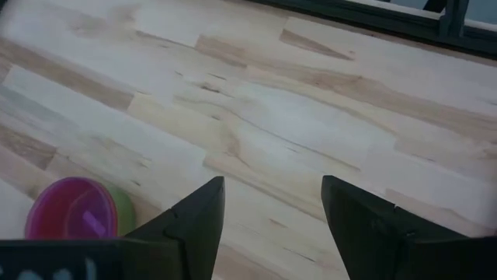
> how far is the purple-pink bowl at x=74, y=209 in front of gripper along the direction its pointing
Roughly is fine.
18 cm
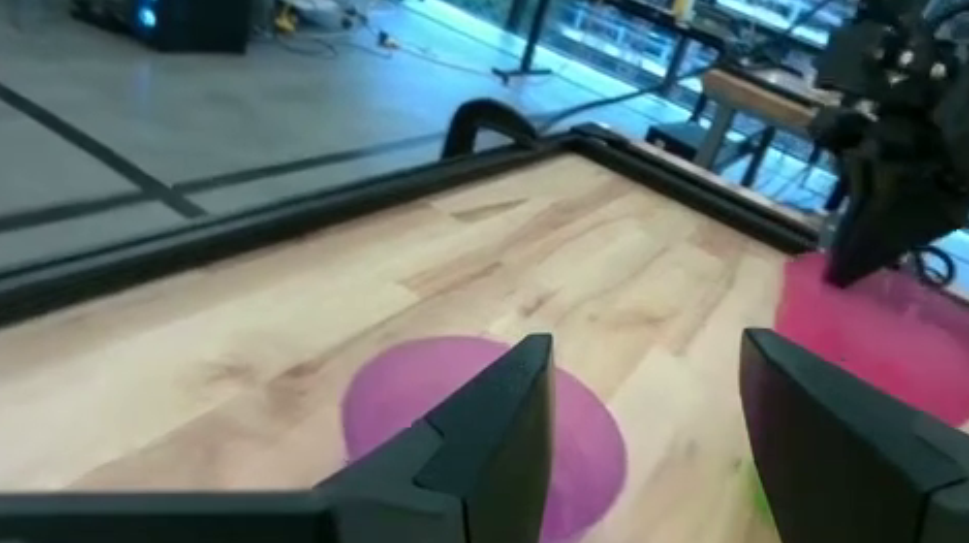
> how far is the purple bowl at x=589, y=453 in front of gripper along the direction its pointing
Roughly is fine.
16 cm
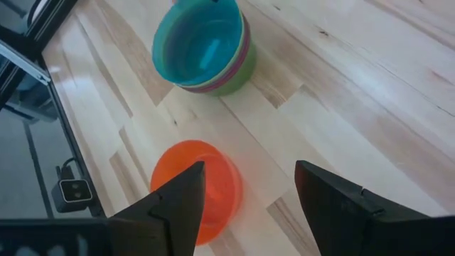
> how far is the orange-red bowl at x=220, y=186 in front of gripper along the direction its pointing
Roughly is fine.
15 cm
